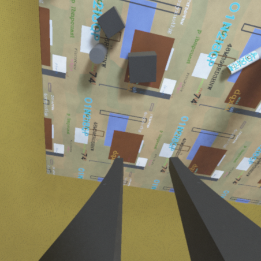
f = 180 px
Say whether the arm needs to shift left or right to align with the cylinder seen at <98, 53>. left
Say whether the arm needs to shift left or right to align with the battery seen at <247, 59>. right
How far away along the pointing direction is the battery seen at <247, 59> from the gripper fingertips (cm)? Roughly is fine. 24 cm
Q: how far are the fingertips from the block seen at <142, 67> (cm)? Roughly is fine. 23 cm
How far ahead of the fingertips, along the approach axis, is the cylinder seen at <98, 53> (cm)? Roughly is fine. 21 cm
